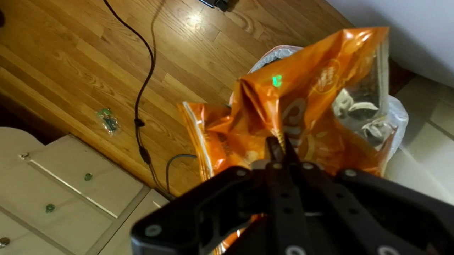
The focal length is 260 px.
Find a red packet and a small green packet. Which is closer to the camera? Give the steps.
Red packet: at (312, 102), depth ≈ 15.0 cm
Small green packet: at (108, 121), depth ≈ 130.9 cm
Depths: 15.0 < 130.9
Answer: red packet
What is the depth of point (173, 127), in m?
1.250
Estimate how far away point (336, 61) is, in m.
0.144
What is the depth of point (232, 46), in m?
1.045
